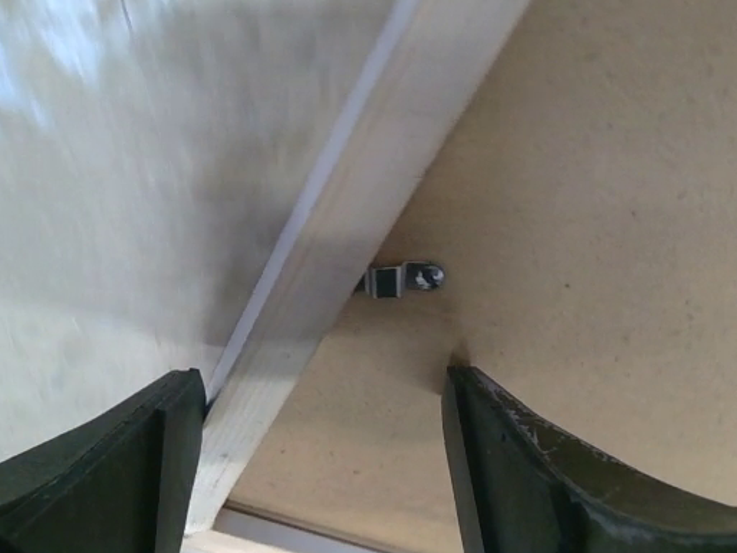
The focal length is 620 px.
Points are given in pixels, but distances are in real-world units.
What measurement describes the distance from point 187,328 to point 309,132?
0.06 metres

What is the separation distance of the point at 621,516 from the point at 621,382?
10.2cm

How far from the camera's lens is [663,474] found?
0.575ft

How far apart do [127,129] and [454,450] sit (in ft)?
0.34

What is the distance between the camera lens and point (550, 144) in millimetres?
124

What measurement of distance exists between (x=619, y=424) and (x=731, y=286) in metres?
0.05

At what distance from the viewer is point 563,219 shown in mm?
133

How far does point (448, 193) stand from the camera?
0.13m

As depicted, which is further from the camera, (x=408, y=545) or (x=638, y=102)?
(x=408, y=545)

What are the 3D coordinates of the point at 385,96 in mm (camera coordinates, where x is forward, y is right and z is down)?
(118, 3, -34)

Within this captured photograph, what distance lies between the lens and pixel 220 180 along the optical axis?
0.13 metres

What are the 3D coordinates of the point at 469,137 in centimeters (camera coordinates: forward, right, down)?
(12.4, 2.0, -2.8)

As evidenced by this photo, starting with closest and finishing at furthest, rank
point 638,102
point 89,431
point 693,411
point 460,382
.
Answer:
point 89,431 < point 638,102 < point 460,382 < point 693,411

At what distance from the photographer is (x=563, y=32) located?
11.2 centimetres

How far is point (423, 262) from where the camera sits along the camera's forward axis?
0.14m

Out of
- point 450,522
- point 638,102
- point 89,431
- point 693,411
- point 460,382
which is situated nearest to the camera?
point 89,431

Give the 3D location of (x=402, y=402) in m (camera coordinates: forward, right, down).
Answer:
(0.165, 0.009, 0.034)

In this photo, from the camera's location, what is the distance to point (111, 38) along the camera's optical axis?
0.378 feet

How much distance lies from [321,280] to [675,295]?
0.268 feet

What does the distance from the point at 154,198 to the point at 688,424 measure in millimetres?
147

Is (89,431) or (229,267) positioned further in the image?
(229,267)

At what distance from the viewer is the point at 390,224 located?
0.13 m
